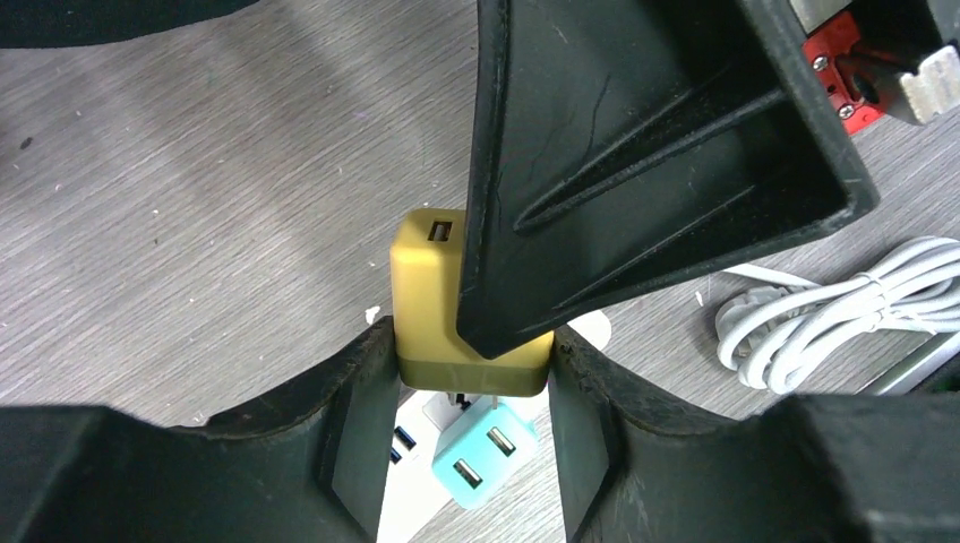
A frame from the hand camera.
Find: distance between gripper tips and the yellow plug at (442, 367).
0.024 m

